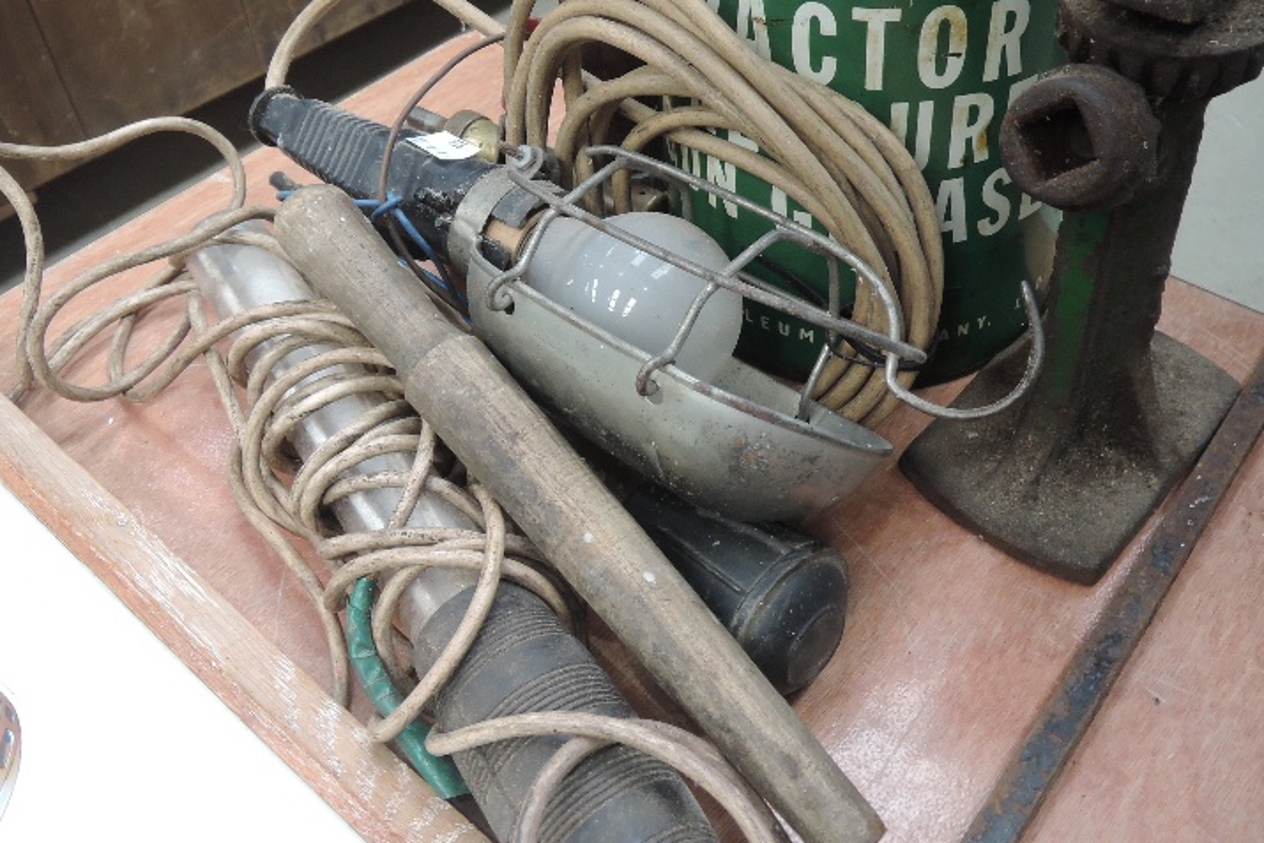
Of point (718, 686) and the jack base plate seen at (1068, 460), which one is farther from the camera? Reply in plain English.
It would be the jack base plate seen at (1068, 460).
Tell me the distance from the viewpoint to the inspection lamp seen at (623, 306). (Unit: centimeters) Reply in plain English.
57.7 cm or so.
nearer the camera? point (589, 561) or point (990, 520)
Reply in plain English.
Point (589, 561) is the nearer one.
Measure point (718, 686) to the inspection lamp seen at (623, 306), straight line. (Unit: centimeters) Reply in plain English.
About 14.2 cm.
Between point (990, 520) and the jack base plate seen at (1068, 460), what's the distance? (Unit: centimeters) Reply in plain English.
Around 3.9 cm.
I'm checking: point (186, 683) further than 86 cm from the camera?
no
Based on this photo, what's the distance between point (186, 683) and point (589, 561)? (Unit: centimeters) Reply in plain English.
The distance is about 15.7 cm.
